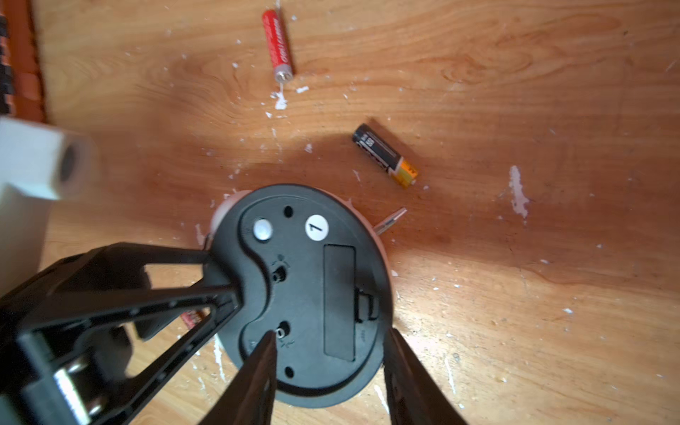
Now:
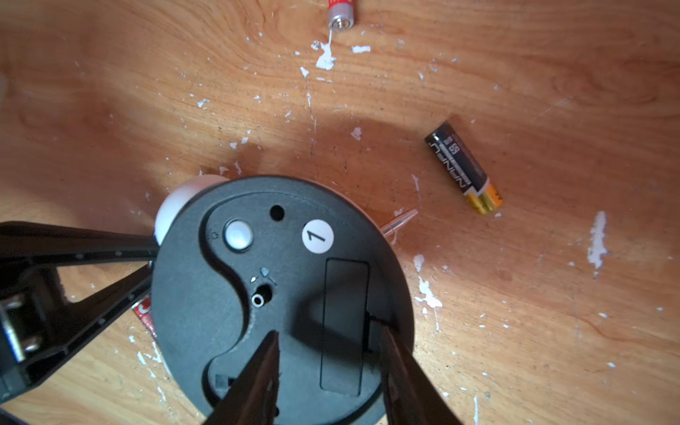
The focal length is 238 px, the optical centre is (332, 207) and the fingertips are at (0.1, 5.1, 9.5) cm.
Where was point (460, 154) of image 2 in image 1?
[375, 144]
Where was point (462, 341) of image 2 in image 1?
[422, 306]
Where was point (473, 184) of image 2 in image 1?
[390, 165]
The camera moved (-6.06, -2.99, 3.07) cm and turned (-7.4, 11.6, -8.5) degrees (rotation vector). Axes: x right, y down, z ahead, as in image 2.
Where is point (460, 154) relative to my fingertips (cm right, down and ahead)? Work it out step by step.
Match in image 1: (375, 144)
Lens distortion: small
With the camera's turn undone = (375, 144) rotated by (7.4, -11.6, 8.5) degrees = (339, 115)
Disparity in x = 339 - 460 = -121 px
Pixels from centre = 339 - 332 = 7 px
Depth = (focal length · move right - pixels from centre · move ahead) / disparity = (238 · (-6.06) - 7 · 3.07) / (-121) = (-1442.28 - 21.49) / (-121) = -1463.77 / (-121) = 12.1 cm
Right of the camera ≈ 6.5 cm
Down from the camera ≈ -2.5 cm
Offset = (right, down, depth) - fingertips = (6.5, -2.5, 12.1) - (0.1, 5.1, 9.5) = (6.4, -7.6, 2.6) cm
Between the fingers? no
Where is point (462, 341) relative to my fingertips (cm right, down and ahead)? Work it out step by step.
Match in image 1: (422, 306)
Lens distortion: small
With the camera's turn undone = (422, 306) rotated by (7.4, -11.6, 8.5) degrees = (356, 276)
Disparity in x = 356 - 462 = -106 px
Pixels from centre = 356 - 332 = 24 px
Depth = (focal length · move right - pixels from centre · move ahead) / disparity = (238 · (-6.06) - 24 · 3.07) / (-106) = (-1442.28 - 73.68) / (-106) = -1515.96 / (-106) = 14.3 cm
Right of the camera ≈ 7.8 cm
Down from the camera ≈ 7.6 cm
Offset = (right, down, depth) - fingertips = (7.8, 7.6, 14.3) - (0.1, 5.1, 9.5) = (7.7, 2.5, 4.8) cm
Between the fingers? no
